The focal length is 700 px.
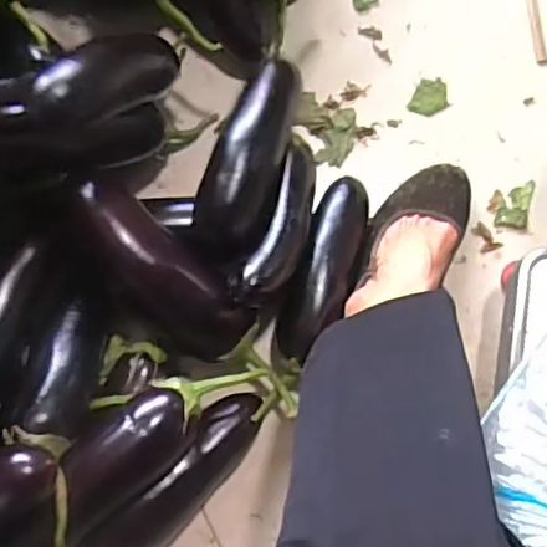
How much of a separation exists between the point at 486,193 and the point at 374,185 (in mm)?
113

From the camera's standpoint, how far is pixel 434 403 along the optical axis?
1.249ft

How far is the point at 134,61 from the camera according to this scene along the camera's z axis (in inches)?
23.47

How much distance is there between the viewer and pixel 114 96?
58.1 centimetres

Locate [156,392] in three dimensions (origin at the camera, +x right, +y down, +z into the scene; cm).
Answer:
(-10.1, 10.2, 59.7)

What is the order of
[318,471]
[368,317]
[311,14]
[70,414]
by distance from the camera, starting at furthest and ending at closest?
[311,14] > [70,414] > [368,317] > [318,471]

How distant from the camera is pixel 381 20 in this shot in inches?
28.97

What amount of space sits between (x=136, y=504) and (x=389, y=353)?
11.76 inches

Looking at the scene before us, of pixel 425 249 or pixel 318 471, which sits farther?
pixel 425 249

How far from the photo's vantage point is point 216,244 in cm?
61.9

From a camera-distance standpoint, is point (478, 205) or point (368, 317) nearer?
point (368, 317)

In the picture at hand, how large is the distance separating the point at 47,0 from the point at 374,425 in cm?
57.8

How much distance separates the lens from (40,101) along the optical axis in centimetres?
52.2

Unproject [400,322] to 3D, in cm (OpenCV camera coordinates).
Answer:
(8.7, 3.4, 47.9)

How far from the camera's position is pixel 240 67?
70.0 cm

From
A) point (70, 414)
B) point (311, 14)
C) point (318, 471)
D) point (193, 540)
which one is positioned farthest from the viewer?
point (311, 14)

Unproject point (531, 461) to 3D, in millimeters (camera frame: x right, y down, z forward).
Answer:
(147, 107, 400)

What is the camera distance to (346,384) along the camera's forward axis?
16.91 inches

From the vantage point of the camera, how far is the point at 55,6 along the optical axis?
0.728 meters

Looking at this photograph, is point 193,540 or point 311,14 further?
point 311,14

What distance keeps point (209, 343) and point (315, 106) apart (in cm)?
27.3

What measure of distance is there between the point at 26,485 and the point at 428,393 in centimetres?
31.4

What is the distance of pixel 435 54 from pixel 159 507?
52.6cm
